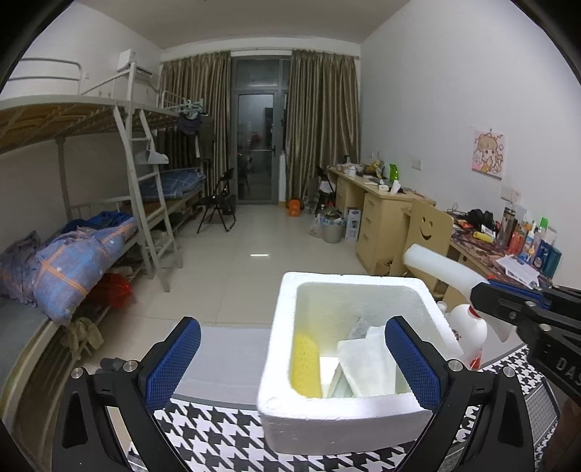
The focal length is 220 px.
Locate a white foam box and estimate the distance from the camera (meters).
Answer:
[338, 425], 0.116 meters

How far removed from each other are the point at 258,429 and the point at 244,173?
3760mm

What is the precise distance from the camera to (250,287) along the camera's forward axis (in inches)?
67.84

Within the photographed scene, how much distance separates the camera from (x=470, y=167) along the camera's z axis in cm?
115.0

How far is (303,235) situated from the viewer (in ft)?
8.789

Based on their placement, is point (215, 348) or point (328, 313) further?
point (215, 348)

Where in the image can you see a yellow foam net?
[305, 363]

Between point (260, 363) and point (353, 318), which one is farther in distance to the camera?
point (260, 363)

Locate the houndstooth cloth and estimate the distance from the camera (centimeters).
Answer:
[218, 436], 20.1 centimeters

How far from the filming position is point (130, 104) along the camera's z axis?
1028 mm

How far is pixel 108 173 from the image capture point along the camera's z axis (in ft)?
6.254

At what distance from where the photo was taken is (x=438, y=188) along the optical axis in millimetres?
1578

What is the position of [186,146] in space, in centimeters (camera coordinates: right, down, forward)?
(-169.3, -170.4, 302.3)

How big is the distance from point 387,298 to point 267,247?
214.0 centimetres

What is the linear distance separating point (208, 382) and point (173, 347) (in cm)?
25.9

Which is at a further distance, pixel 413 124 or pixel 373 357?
pixel 413 124

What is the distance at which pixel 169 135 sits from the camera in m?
2.911

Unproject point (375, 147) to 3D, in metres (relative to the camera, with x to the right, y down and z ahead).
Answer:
(1.155, -1.456, 2.714)

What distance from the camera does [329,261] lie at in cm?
215.6

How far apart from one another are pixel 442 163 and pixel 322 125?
2.205 metres
